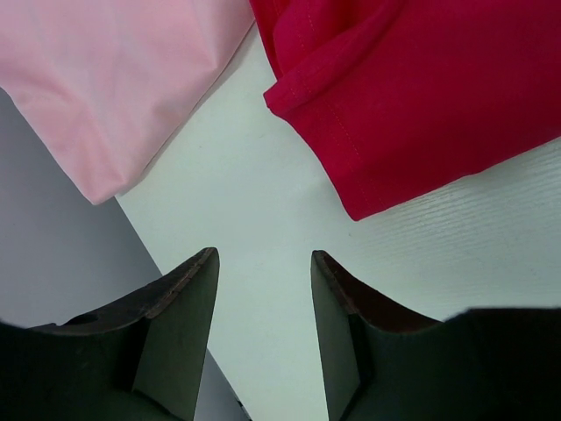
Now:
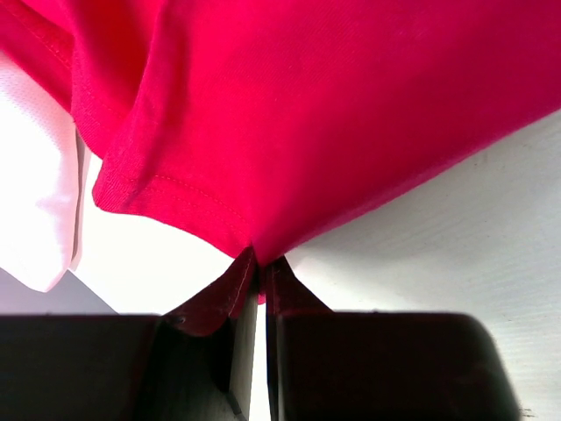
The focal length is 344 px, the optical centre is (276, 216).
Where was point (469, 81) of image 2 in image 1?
out of view
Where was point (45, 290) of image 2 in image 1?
[93, 202]
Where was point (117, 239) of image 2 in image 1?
[199, 168]
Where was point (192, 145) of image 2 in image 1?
[355, 89]
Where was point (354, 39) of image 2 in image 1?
[515, 43]
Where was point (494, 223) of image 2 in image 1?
[552, 194]
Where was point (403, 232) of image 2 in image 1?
[481, 193]
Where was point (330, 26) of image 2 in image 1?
[502, 32]
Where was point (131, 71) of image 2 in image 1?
[338, 23]
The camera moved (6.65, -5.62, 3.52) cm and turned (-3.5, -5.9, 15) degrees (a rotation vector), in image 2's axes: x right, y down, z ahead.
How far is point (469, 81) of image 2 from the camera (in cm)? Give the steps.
In image 1: out of view, so can't triangulate
Estimated depth ≈ 8.1 cm
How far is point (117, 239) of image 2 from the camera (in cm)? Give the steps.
In image 1: (199, 168)
Lens distortion: small
Without the rotation = (199, 168) rotated by (3.5, 5.9, -15) degrees = (222, 165)
Disparity in x = 222 − 117 = 105 px
Pixels from centre = 222 − 276 = -54 px
Depth = (focal length × move right − pixels from centre × move ahead) / disparity = (344 × 6.65 − (-54) × 3.52) / 105 = (2287.6 − (-190.08)) / 105 = 2477.68 / 105 = 23.6 cm
